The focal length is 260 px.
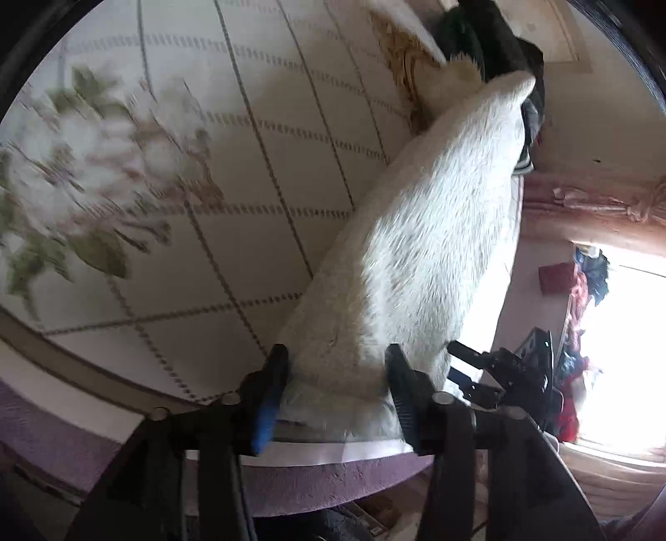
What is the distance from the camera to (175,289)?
0.13m

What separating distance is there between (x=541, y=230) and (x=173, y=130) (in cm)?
157.8

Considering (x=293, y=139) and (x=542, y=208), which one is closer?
(x=293, y=139)

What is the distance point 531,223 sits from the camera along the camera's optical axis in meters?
1.12

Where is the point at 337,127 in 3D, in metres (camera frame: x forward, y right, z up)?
(0.207, 0.002, 0.138)

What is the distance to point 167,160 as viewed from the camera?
0.12 meters

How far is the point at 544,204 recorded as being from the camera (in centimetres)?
106.4

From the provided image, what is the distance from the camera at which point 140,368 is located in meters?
0.11

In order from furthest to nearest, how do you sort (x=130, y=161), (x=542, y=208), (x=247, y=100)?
(x=542, y=208) > (x=247, y=100) > (x=130, y=161)

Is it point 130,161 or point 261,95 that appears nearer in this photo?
point 130,161

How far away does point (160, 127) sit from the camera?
0.12 m

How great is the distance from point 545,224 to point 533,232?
0.09 m

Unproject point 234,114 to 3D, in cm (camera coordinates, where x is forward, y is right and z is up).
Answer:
(14.6, -7.3, 11.7)

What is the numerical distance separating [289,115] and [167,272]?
0.15 m

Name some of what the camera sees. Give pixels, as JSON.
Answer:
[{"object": "flowered bedspread", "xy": [258, 175]}, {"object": "white fuzzy garment", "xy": [437, 233]}]

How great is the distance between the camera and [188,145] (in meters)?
0.13

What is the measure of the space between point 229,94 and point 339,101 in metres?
0.11

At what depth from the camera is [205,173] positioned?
138 mm
